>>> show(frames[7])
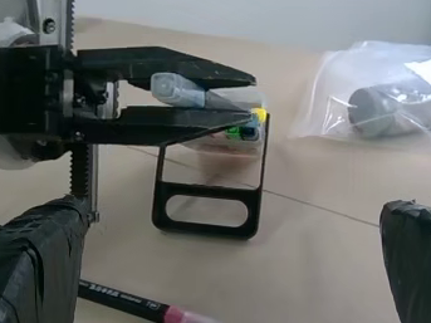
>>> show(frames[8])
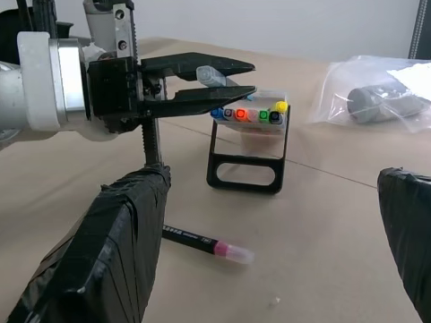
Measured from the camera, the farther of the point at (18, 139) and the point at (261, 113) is the point at (261, 113).
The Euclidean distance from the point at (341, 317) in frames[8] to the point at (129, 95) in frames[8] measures 8 in.
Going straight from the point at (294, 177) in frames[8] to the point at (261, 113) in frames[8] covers 3 in.
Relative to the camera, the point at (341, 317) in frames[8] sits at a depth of 9 in.
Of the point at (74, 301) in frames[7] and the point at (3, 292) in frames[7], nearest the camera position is the point at (3, 292) in frames[7].
